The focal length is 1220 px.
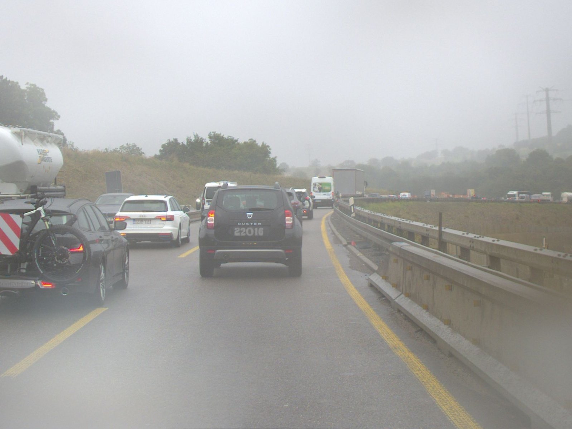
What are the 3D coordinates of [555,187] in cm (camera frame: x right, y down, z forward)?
(365, -36, 1668)

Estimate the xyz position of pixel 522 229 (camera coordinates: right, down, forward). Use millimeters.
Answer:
(3215, 201, 16756)

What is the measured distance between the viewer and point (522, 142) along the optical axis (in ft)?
54.8

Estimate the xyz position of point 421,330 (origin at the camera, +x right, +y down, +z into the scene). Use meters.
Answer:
(1.86, 1.59, 16.88)

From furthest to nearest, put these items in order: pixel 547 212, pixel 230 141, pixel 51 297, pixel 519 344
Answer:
pixel 230 141, pixel 547 212, pixel 51 297, pixel 519 344

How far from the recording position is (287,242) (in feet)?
67.4

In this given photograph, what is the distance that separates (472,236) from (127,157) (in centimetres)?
519

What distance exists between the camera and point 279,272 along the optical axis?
67.3 ft

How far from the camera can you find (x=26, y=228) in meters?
14.1

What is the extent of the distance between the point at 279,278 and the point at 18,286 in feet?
23.6

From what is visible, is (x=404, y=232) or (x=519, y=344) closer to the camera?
(x=519, y=344)

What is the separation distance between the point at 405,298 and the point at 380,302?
1.17 ft

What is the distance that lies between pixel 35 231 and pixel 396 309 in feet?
17.3

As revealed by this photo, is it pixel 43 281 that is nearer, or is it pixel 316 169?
pixel 43 281

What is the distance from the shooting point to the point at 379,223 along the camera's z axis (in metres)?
17.0

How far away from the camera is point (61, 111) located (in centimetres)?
1430

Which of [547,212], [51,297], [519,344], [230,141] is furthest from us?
[230,141]

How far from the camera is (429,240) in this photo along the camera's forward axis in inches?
665

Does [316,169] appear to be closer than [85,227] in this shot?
No

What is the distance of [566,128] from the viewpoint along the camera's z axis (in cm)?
1652

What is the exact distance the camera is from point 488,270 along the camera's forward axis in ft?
55.0

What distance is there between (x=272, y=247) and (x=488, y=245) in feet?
15.5

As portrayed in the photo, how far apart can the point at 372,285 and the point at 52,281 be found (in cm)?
471
